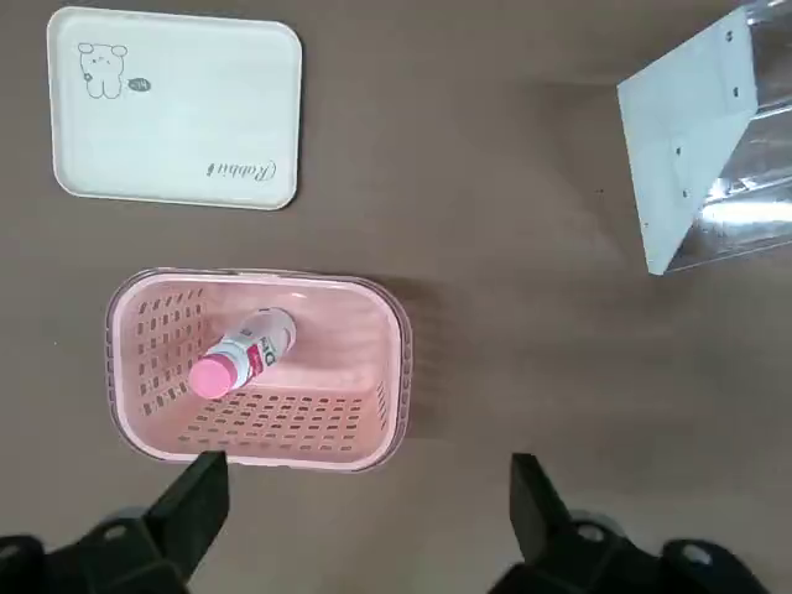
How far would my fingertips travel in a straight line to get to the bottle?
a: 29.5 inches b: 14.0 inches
b
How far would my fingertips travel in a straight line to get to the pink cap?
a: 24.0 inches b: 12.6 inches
b
